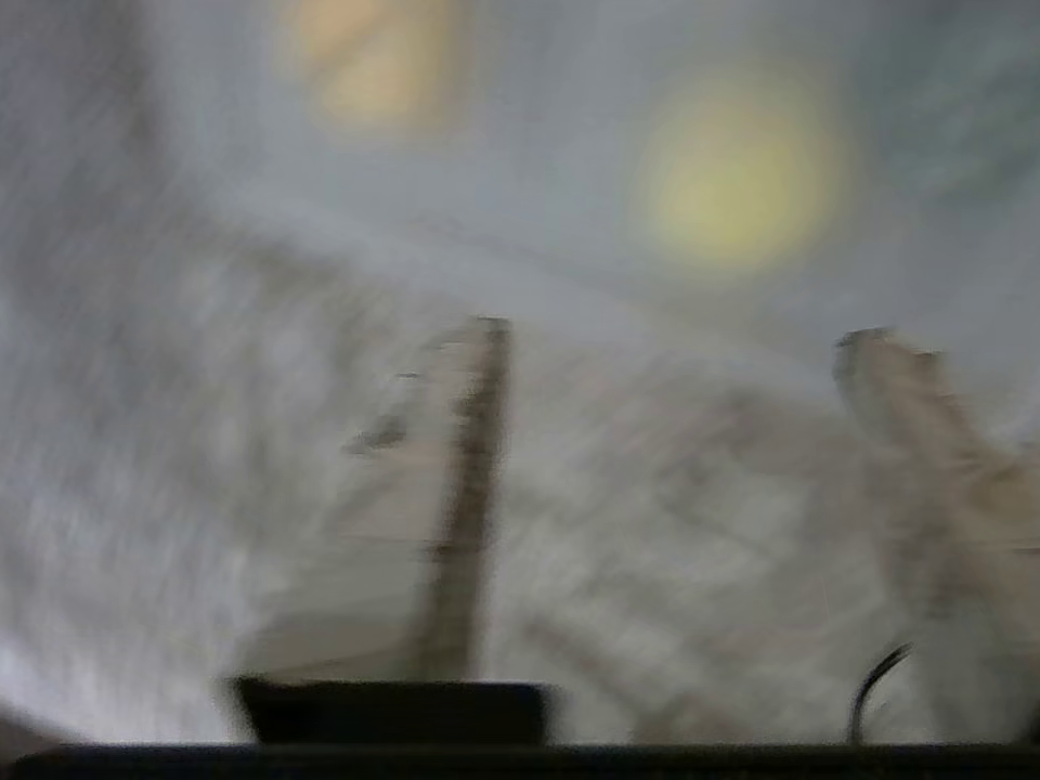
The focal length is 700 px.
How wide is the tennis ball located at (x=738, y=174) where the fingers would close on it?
Just about 2.9 inches.
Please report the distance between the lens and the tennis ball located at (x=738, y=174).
That's 10.2 inches.
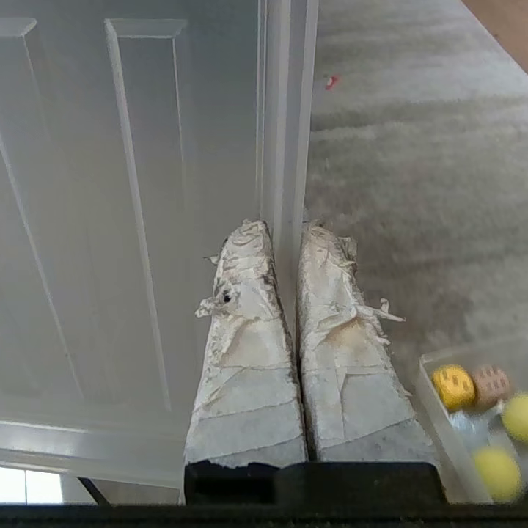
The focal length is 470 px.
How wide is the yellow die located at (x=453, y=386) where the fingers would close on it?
Just about 2.1 inches.
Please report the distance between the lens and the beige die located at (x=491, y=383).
That's 26.3 inches.
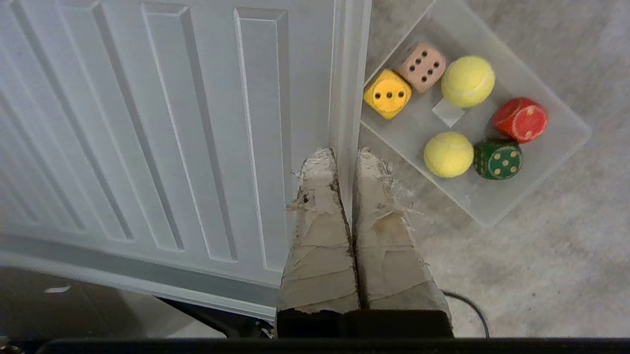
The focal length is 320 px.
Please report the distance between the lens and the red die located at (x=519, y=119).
That's 16.0 inches.
